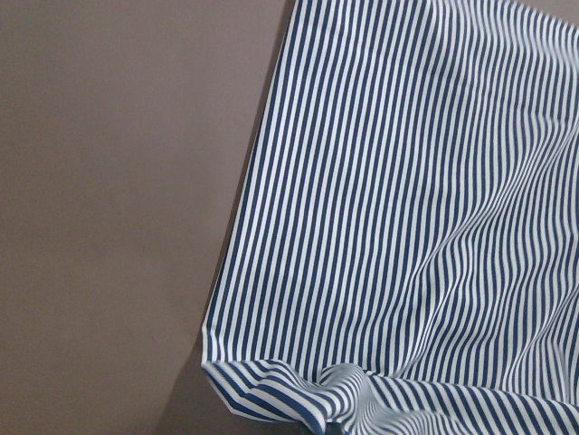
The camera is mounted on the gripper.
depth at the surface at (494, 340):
11.9 inches.
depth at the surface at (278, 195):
10.8 inches.
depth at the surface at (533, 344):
12.2 inches.
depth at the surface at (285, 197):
10.8 inches.
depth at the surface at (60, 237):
9.7 inches.
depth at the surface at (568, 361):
12.5 inches.
